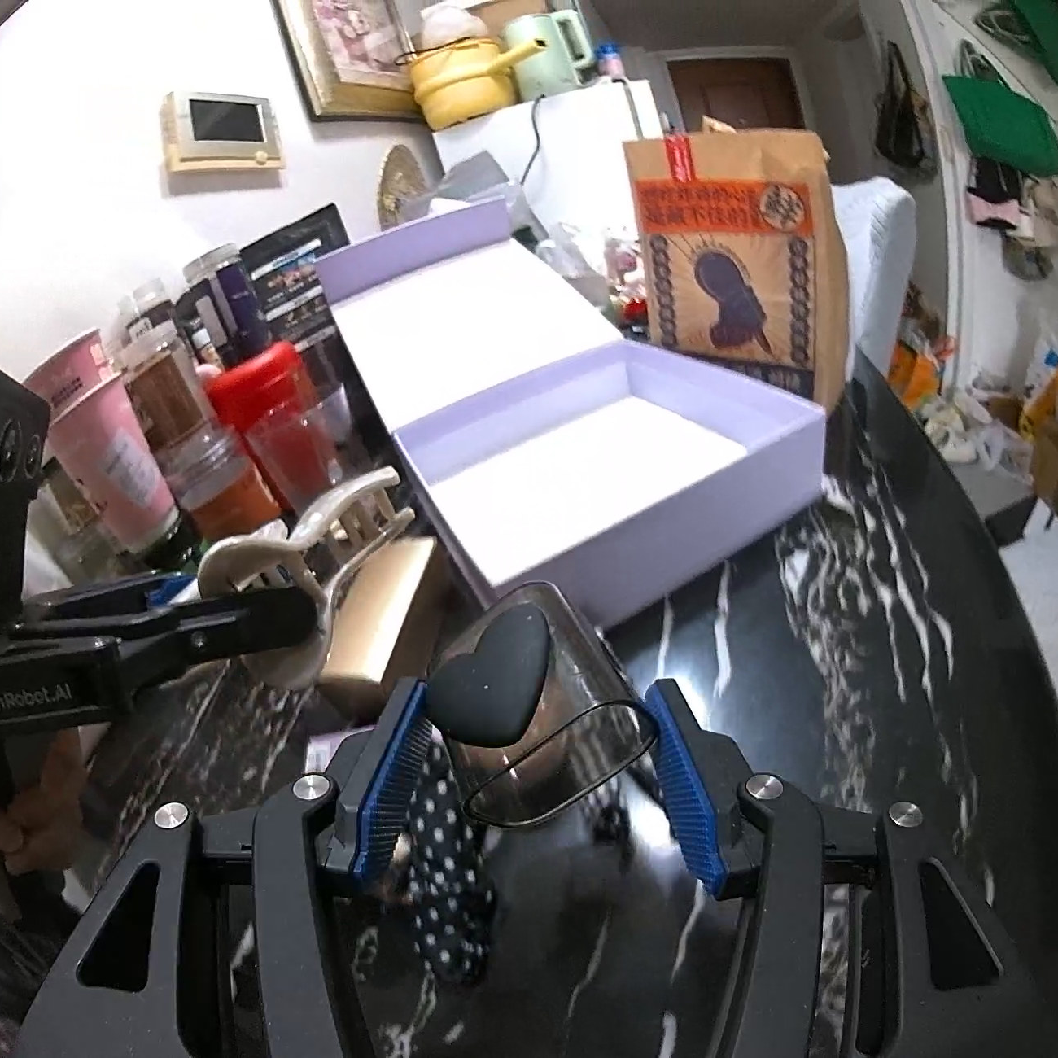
How long is the black heart please? 33 millimetres.
distance the box seen at (614,455) and the black heart seen at (491,684) 298 millimetres.
Do you think the brown paper bag or the black heart is closer to the camera? The black heart.
